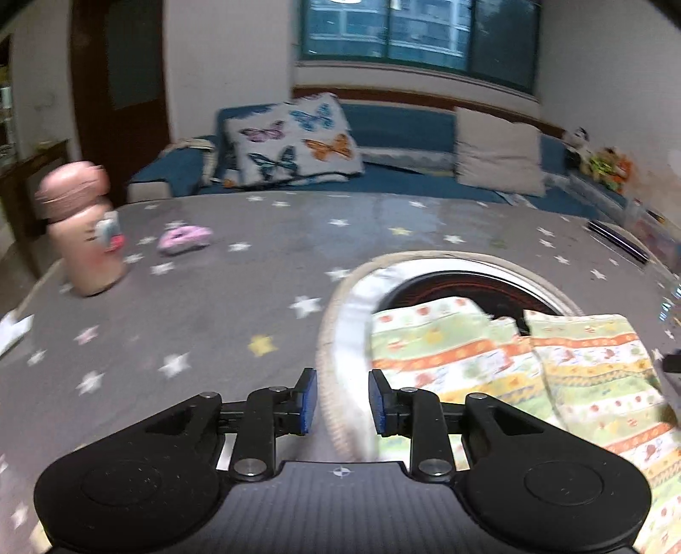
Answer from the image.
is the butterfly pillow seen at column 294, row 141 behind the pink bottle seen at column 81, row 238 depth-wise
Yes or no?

yes

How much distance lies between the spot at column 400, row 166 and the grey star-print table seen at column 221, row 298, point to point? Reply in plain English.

The distance is about 1.629 m.

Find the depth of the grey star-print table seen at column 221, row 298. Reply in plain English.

Around 0.296 m.

